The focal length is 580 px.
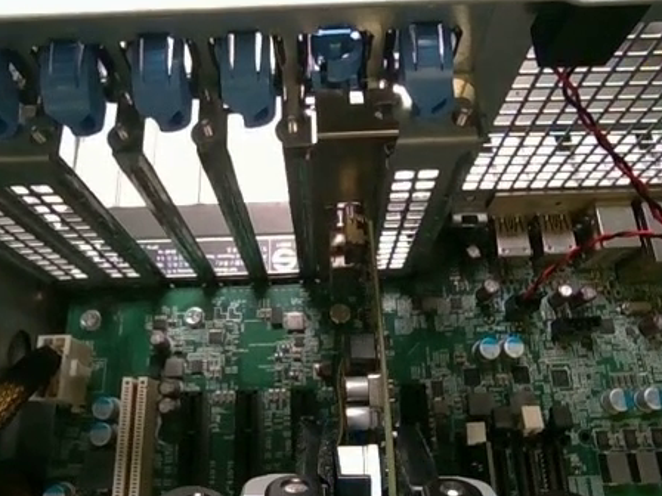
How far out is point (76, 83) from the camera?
0.12m

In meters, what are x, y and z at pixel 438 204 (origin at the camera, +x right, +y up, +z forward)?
(0.031, 0.013, 0.171)

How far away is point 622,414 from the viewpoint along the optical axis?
22.0cm

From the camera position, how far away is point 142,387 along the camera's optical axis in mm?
210

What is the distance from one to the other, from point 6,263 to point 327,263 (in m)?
0.11

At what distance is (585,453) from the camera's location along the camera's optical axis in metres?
0.22

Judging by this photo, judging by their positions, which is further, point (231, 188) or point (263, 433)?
point (263, 433)

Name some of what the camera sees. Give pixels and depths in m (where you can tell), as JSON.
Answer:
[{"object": "green motherboard", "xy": [611, 375], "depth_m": 0.226}, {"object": "gpu", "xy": [361, 347]}]

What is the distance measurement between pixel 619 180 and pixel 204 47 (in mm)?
157

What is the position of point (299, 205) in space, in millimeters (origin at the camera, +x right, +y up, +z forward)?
(-9, 12, 168)

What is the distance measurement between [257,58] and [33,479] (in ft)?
0.57

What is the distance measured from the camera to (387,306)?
23.5cm

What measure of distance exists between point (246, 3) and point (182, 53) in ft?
0.11

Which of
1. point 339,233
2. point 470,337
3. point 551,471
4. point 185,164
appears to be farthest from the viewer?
point 185,164

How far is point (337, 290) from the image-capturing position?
0.23 m

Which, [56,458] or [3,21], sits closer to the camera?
[3,21]

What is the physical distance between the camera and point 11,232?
0.572ft

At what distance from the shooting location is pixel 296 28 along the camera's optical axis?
124mm
